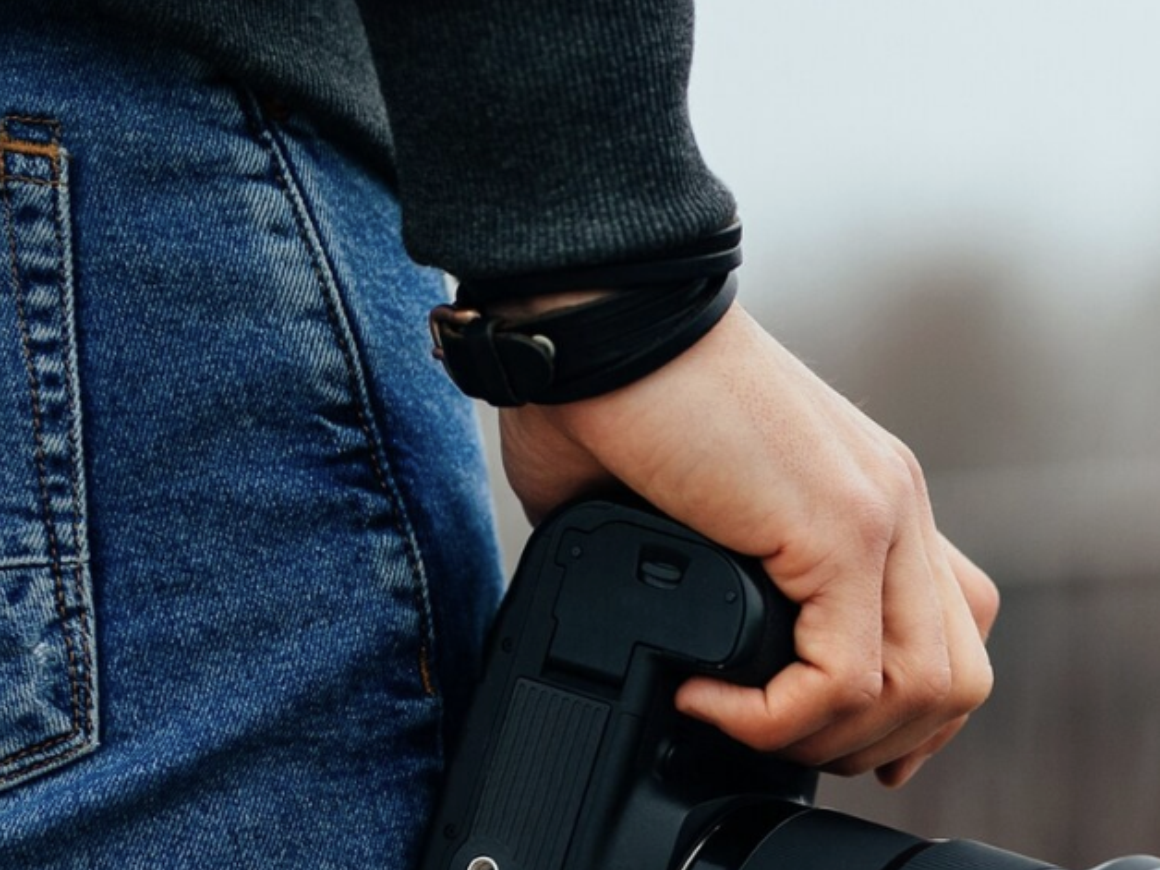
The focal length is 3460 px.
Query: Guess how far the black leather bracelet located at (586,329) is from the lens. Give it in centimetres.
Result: 68.9 centimeters
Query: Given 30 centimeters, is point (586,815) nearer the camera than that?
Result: No
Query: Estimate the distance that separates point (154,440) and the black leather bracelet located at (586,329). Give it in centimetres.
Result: 8.9 centimeters
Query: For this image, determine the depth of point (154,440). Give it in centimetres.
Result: 69.2 centimeters
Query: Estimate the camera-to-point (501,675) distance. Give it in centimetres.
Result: 74.0 centimeters
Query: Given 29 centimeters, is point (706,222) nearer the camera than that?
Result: No
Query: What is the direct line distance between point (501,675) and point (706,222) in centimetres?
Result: 11.2 centimeters
